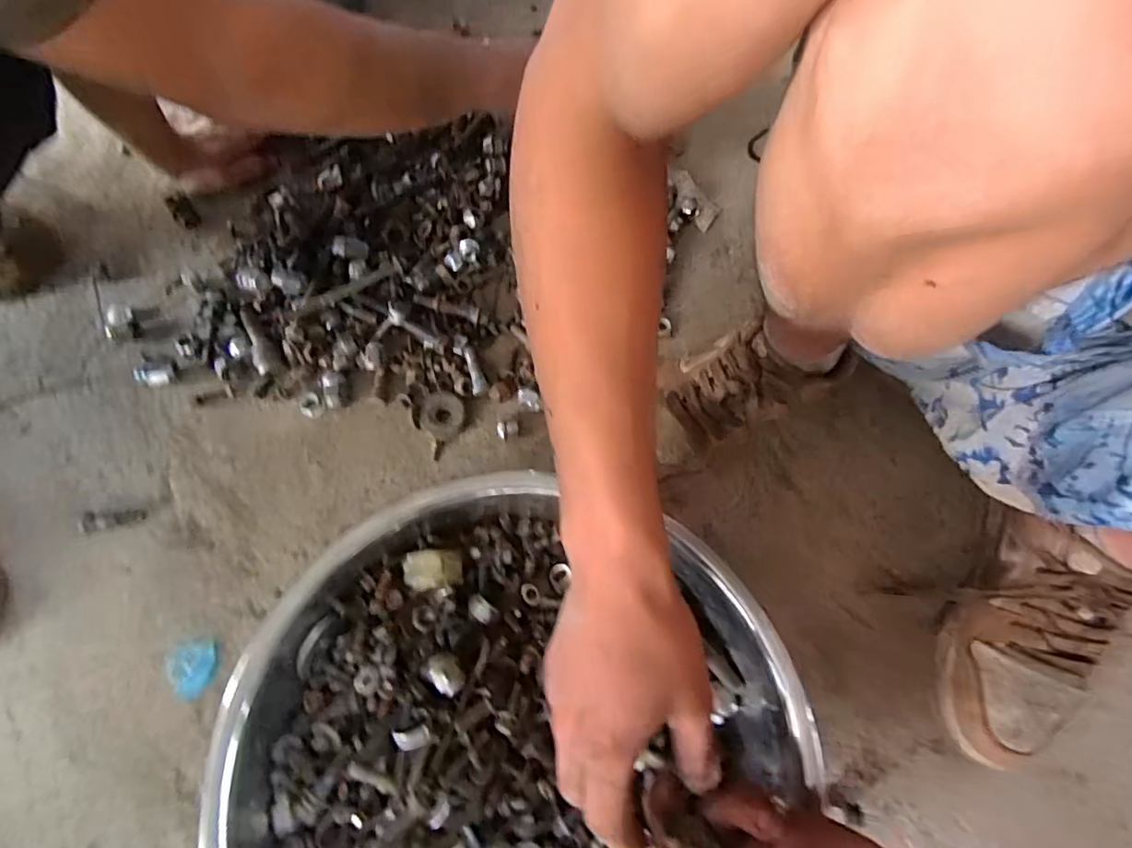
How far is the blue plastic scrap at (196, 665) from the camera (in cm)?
45.6
